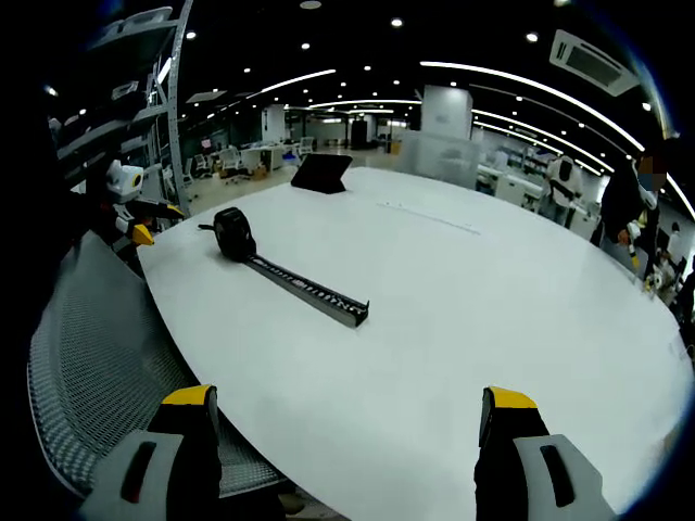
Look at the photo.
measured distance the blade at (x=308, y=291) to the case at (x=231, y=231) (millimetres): 180
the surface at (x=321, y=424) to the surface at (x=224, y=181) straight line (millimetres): 4681
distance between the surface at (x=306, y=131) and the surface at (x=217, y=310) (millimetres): 6103
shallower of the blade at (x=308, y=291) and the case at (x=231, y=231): blade
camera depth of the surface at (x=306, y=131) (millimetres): 4993
